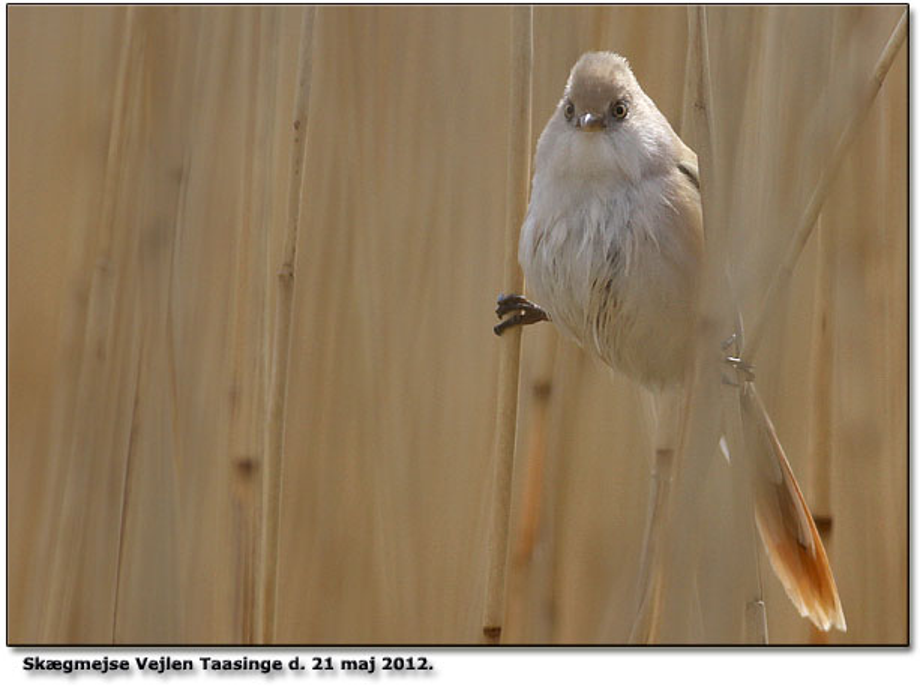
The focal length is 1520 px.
Query: is the bird at x=644, y=282 further away than 0.16m from cam
A. No
B. Yes
Result: B
Query: Work out how far point x=710, y=563 is from the camera's viewpoint.
A. 0.157m
B. 0.340m
Result: B
Query: Please report the distance between the lens and point x=18, y=469.
A. 0.407m
B. 0.098m
C. 0.200m
Result: A
Query: Which is nearer to the camera, would you say: point x=413, y=502 or the beige vertical stalk at x=284, y=339?
A. the beige vertical stalk at x=284, y=339
B. point x=413, y=502
Result: A
Query: Could you estimate how far point x=613, y=183 is from the camera?
A. 0.095m
B. 0.046m
C. 0.400m
D. 0.195m
Result: C
